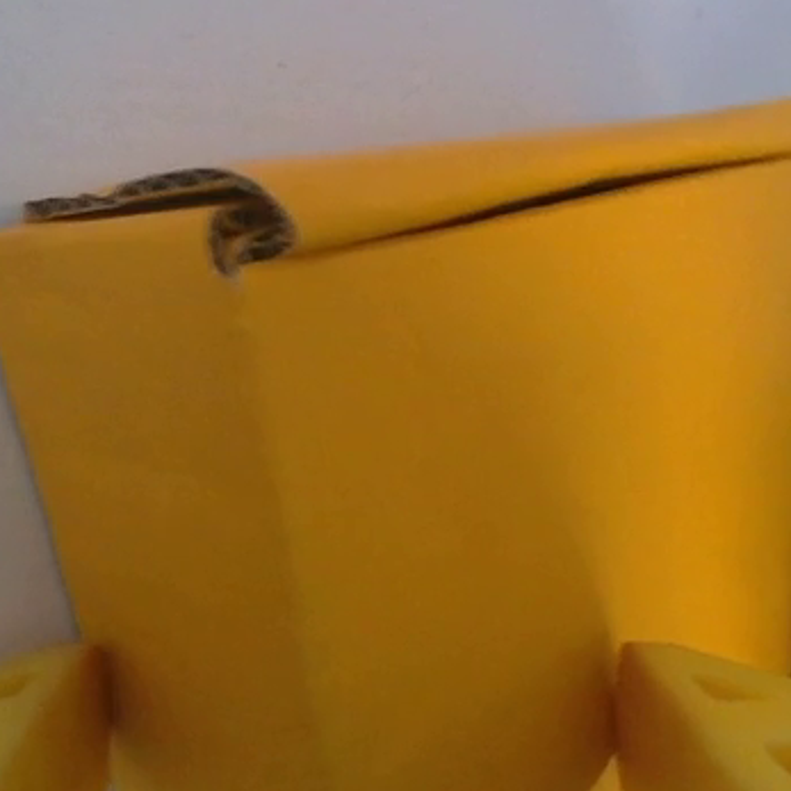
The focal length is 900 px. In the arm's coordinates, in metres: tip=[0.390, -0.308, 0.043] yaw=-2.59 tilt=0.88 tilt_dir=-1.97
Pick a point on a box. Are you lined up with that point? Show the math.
Box: pixel (475, 498)
Going straight down, the gripper lands at: (346, 691)
Gap right in the picture ≈ -0.002 m
Gap up in the picture ≈ 0.022 m
Picture right, in the arm's axes = (cos(yaw), sin(yaw)) = (cos(-2.59), sin(-2.59)) = (-0.852, -0.524)
Picture up, in the arm's axes = (-sin(yaw), cos(yaw)) = (0.524, -0.852)
Move = gap right × picture right + gap up × picture up = -0.002 × (-0.852, -0.524) + 0.022 × (0.524, -0.852) = (0.013, -0.018) m
New position = tip + move = (0.390, -0.308) + (0.013, -0.018) = (0.403, -0.326) m
Distance to move = √(0.013² + (-0.018)²) = 0.022 m
Lined up (within 0.02 m)? 0.022 ≥ 0.02, so no
